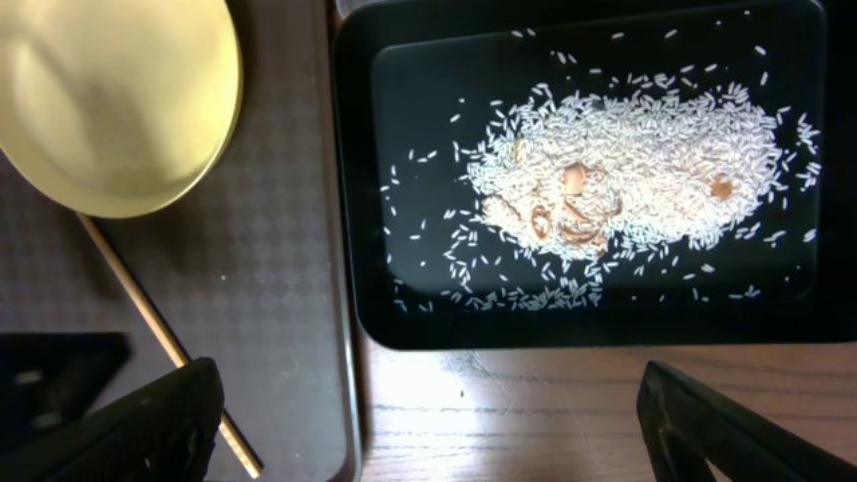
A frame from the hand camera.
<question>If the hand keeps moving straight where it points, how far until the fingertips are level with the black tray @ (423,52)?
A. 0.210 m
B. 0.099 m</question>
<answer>A. 0.210 m</answer>
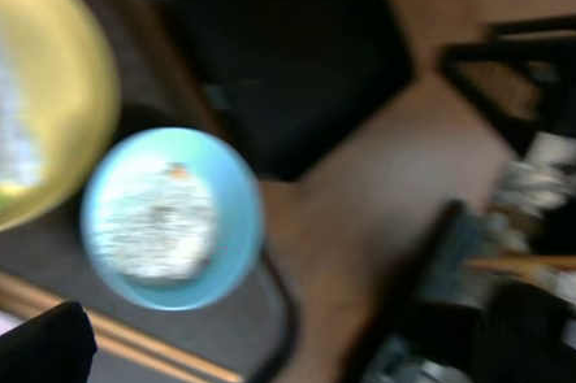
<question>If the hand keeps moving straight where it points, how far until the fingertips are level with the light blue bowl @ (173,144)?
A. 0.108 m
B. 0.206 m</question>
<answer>B. 0.206 m</answer>
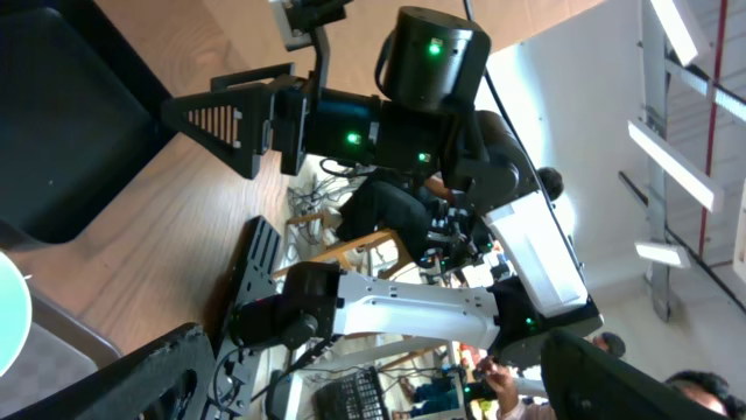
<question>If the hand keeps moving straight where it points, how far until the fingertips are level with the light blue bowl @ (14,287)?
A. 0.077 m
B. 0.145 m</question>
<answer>B. 0.145 m</answer>
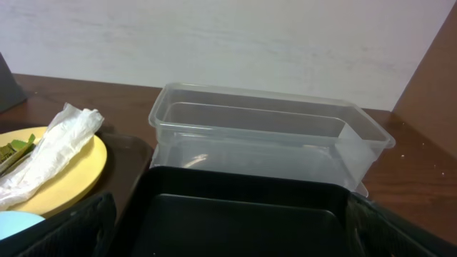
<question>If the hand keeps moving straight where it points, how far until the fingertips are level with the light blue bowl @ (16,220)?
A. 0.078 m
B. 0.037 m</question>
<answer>A. 0.078 m</answer>
